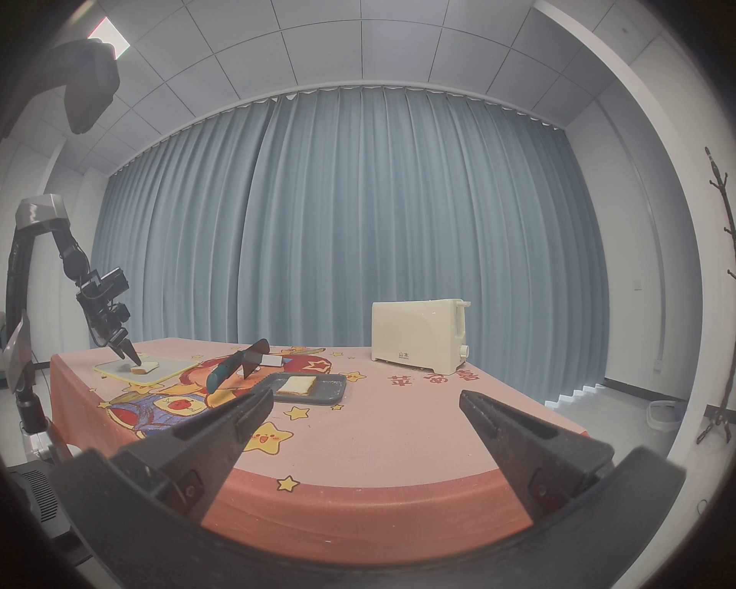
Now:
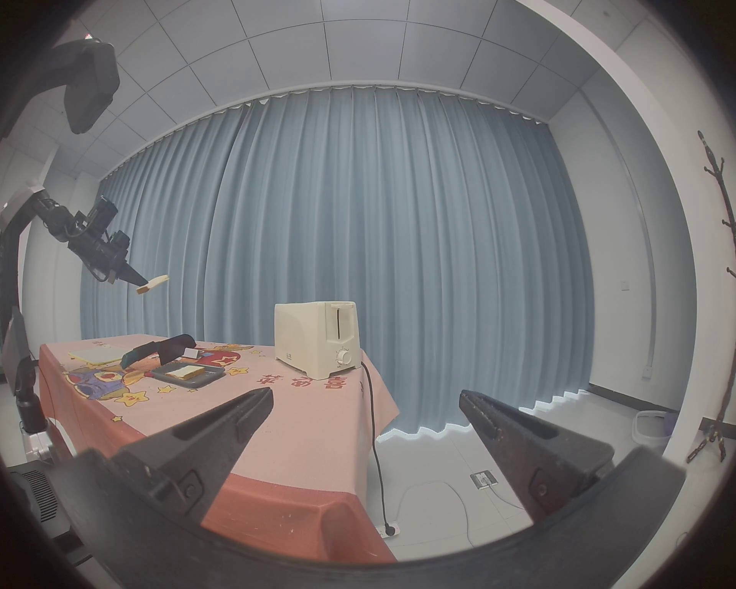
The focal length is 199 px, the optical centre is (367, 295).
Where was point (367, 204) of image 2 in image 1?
[409, 204]
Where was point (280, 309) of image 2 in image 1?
[383, 308]
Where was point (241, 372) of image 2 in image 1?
[358, 377]
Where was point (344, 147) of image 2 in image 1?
[381, 147]
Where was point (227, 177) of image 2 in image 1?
[259, 172]
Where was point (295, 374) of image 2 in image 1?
[419, 372]
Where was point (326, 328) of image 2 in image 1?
[454, 325]
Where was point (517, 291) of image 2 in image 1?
[545, 290]
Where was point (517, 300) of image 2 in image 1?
[545, 298]
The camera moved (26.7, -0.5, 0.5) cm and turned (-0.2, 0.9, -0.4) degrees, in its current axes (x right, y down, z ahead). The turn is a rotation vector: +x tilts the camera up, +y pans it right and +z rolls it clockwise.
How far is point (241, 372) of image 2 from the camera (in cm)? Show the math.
Same point in image 1: (358, 377)
Lens distortion: too large to triangulate
Depth by eye ≈ 40.1 cm
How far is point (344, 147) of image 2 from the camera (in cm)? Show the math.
Same point in image 1: (381, 147)
Lens distortion: too large to triangulate
Depth by eye ≈ 128.1 cm
